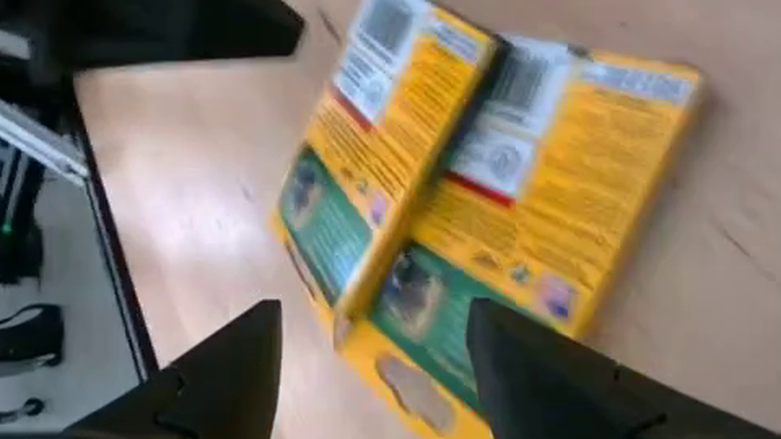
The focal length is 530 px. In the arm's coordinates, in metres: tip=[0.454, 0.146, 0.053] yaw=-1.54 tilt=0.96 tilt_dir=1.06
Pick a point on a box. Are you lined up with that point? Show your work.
Box: pixel (523, 228)
Going straight down, the gripper lands at: (537, 309)
Offset right in the picture ≈ 0.004 m
Offset up in the picture ≈ 0.022 m
Picture right, in the arm's axes = (cos(yaw), sin(yaw)) = (cos(-1.54), sin(-1.54)) = (0.031, -1.000)
Picture up, in the arm's axes = (-sin(yaw), cos(yaw)) = (1.000, 0.031)
Move = offset right × picture right + offset up × picture up = 0.004 × (0.031, -1.000) + 0.022 × (1.000, 0.031) = (0.022, -0.003) m
Goal = tip + move = (0.454, 0.146) + (0.022, -0.003) = (0.476, 0.143) m
Length of the move = √(0.022² + (-0.003)²) = 0.022 m
Lined up (within 0.02 m)? 0.022 ≥ 0.02, so no
